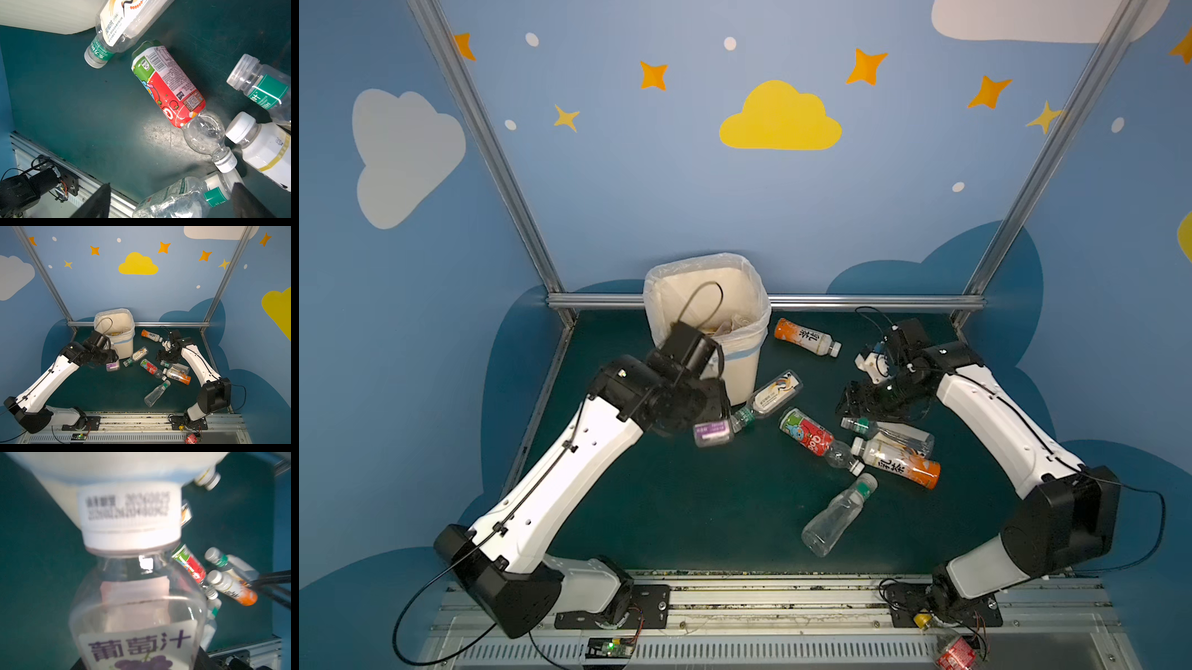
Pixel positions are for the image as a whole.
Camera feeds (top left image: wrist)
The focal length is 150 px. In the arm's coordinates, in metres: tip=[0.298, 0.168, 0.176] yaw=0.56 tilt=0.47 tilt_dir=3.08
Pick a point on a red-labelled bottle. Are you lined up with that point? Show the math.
Red-labelled bottle: pixel (169, 84)
Where the gripper would land: (201, 134)
Error right in the image ≈ -0.043 m
Error up in the image ≈ 0.065 m
Image right, in the arm's axes = (cos(yaw), sin(yaw)) = (cos(0.56), sin(0.56)) = (0.847, 0.531)
Image up, in the arm's axes = (-sin(yaw), cos(yaw)) = (-0.531, 0.847)
Move = error right × image right + error up × image up = -0.043 × (0.847, 0.531) + 0.065 × (-0.531, 0.847) = (-0.071, 0.032) m
New position = tip + move = (0.298, 0.168) + (-0.071, 0.032) = (0.227, 0.200) m
Distance to move = √((-0.071)² + 0.032²) = 0.078 m
Lined up (within 0.02 m)? 0.078 ≥ 0.02, so no
